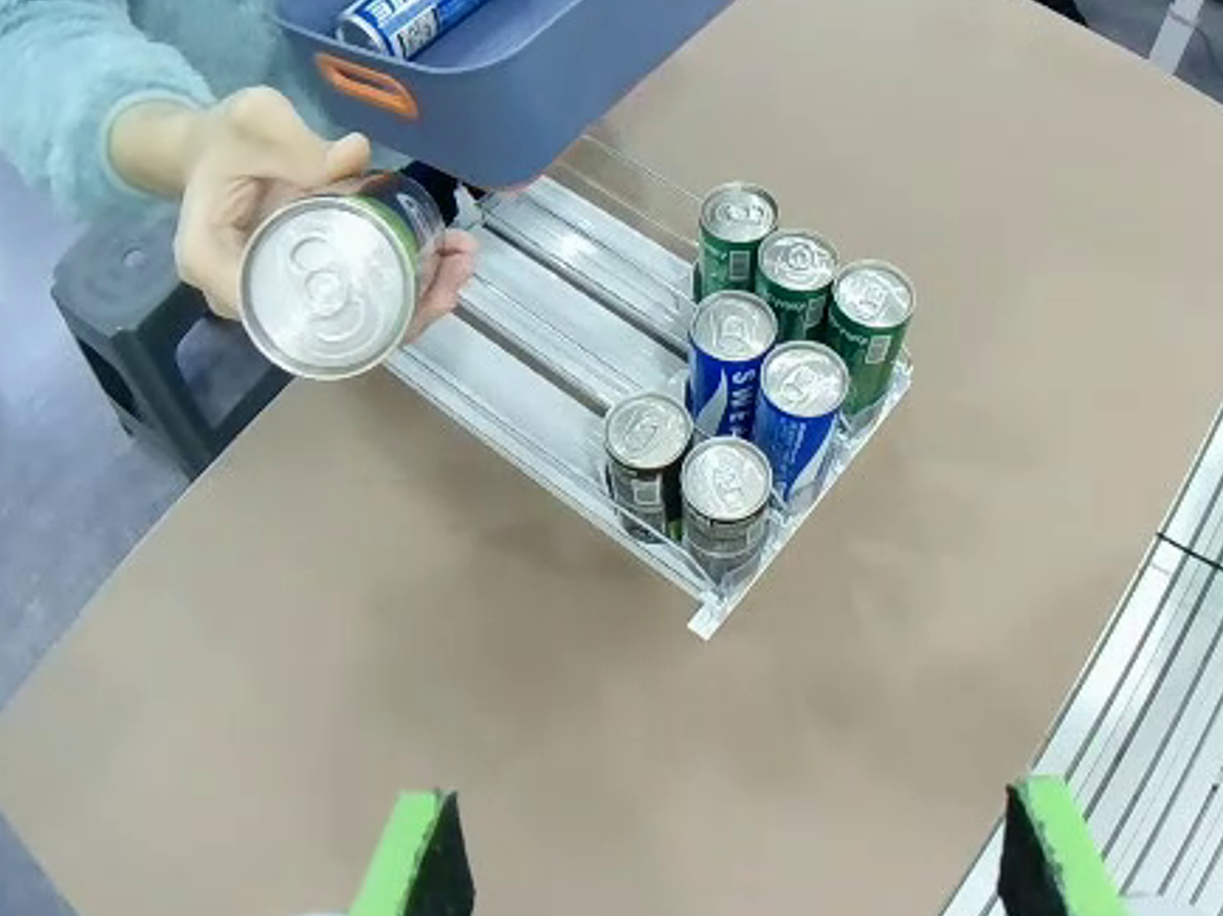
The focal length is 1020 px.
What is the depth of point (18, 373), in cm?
170.0
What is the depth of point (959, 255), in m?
0.811
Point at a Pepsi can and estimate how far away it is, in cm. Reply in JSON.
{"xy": [804, 381], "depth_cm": 58.4}
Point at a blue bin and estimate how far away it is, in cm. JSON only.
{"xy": [604, 7], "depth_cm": 50.5}
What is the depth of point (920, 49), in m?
0.923
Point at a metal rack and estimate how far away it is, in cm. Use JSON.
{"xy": [573, 317], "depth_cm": 75.8}
